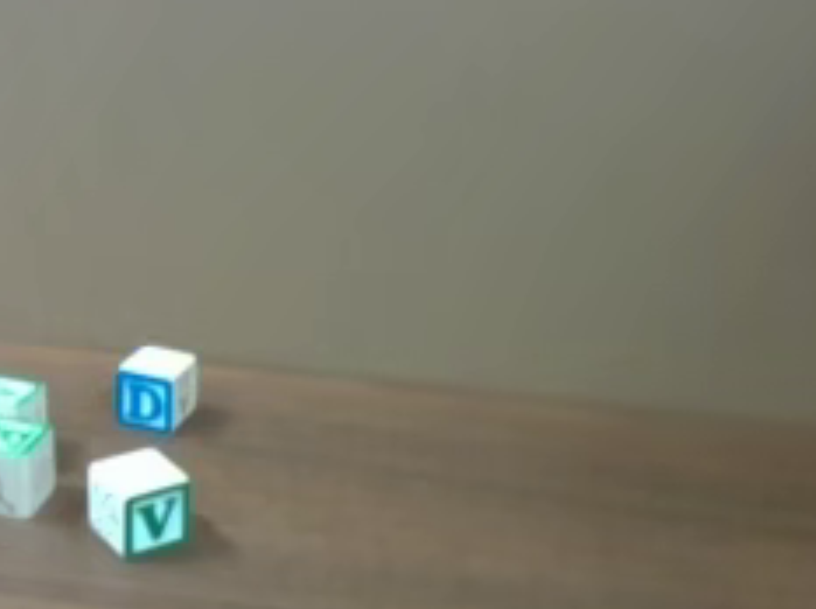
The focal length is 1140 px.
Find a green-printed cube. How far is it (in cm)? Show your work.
Pixel: (12, 446)
Edge pixels: (7, 421), (7, 516)
Apparent size = 516 - 421 = 95 px
True size: about 3.9 cm
Distance from the camera = focal length * true size / apparent size = 1140 * 3.9 / 95 = 46.8 cm
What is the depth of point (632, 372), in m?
0.633
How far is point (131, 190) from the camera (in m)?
0.592
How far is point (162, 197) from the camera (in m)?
0.593
